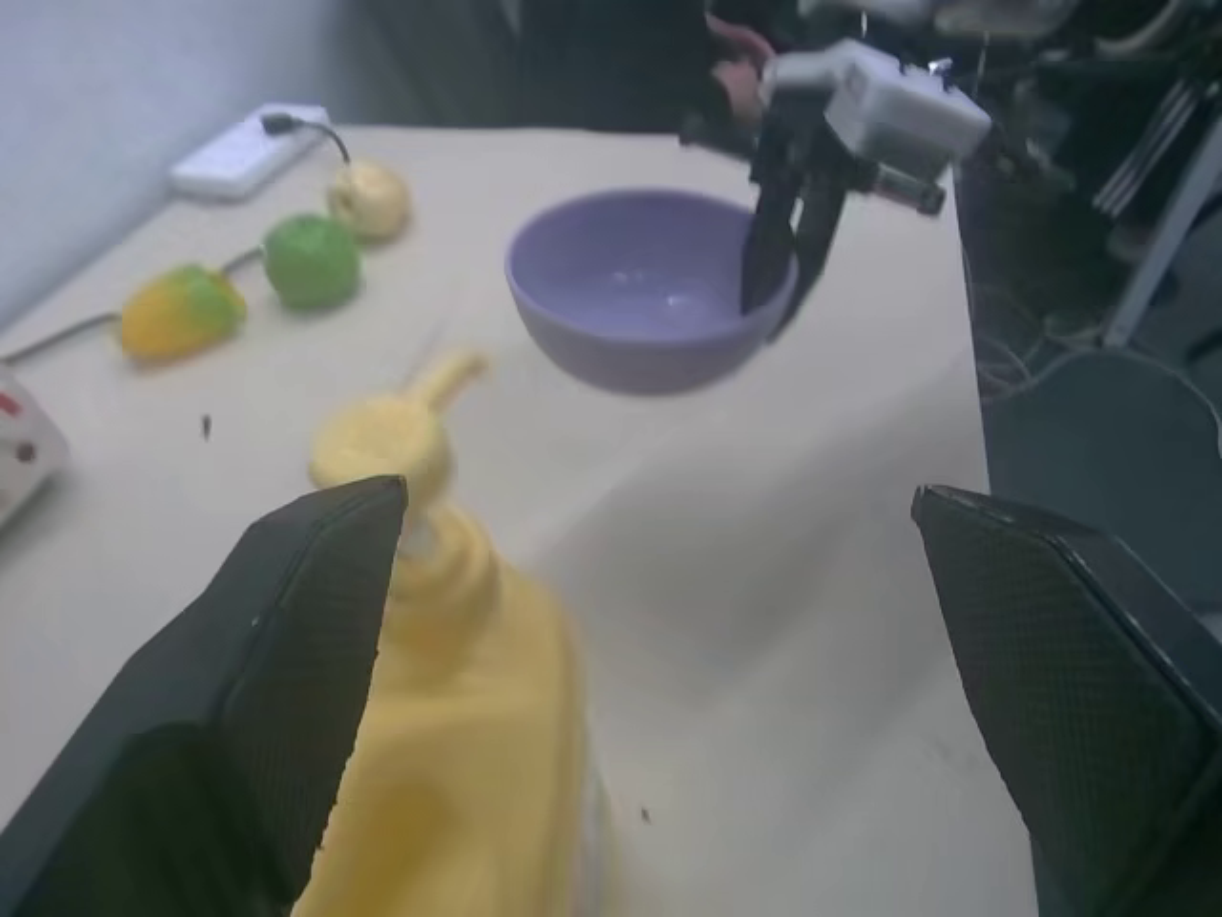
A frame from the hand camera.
Prompt: How much is the width of the bowl? Reply in plain English.
Response: Close to 11.7 cm.

Prompt: How far is the bowl away from the pump? Reply in plain English.
Response: ~22.9 cm

Prompt: Quick one: depth of the pump? Reply in plain English.
Response: Its depth is about 15.2 cm.

